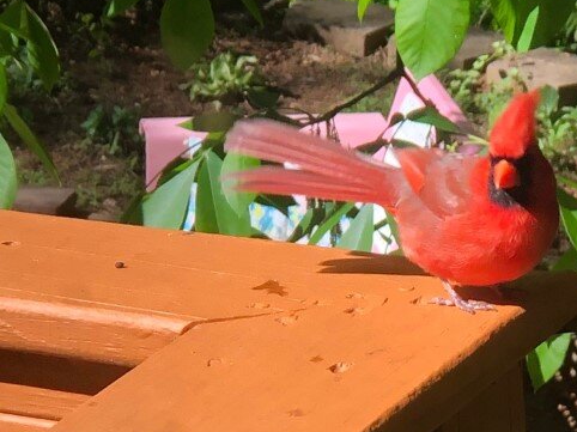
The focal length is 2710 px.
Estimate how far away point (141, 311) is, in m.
1.14
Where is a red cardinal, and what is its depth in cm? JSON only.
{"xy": [430, 193], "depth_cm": 139.0}
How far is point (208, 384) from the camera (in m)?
1.07
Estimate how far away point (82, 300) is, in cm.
115.6
